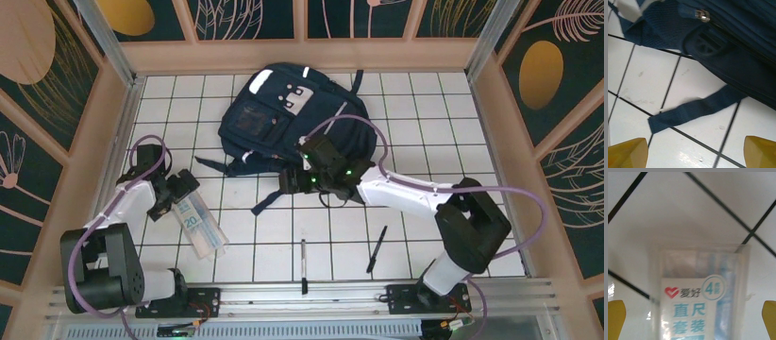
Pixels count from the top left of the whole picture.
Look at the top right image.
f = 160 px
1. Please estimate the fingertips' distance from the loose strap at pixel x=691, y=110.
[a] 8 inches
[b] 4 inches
b
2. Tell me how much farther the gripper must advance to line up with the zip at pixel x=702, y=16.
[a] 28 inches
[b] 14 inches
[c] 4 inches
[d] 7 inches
c
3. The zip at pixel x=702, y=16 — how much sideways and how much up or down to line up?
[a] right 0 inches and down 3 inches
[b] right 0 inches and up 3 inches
b
